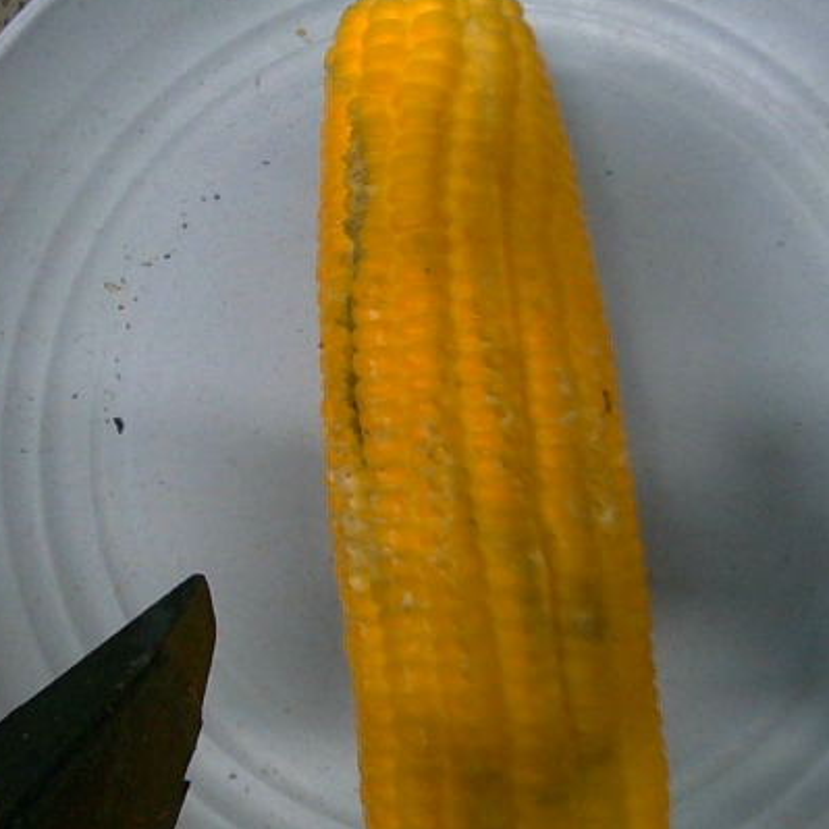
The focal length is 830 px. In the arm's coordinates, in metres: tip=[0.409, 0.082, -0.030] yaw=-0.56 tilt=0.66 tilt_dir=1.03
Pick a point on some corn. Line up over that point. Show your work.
Corn: pixel (491, 568)
Spot straight below the gripper: (528, 588)
Gap right in the picture: about -0.005 m
Gap up in the picture: about 0.003 m
Picture right, in the arm's axes = (cos(yaw), sin(yaw)) = (cos(-0.56), sin(-0.56)) = (0.847, -0.531)
Picture up, in the arm's axes = (-sin(yaw), cos(yaw)) = (0.531, 0.847)
Move = gap right * picture right + gap up * picture up = -0.005 * (0.847, -0.531) + 0.003 * (0.531, 0.847) = (-0.003, 0.005) m
Target = tip + move = (0.409, 0.082) + (-0.003, 0.005) = (0.406, 0.087) m
Length of the move = sqrt((-0.003)^2 + 0.005^2) = 0.006 m
Lined up to begin with (within 0.02 m)? 0.006 < 0.02, so yes
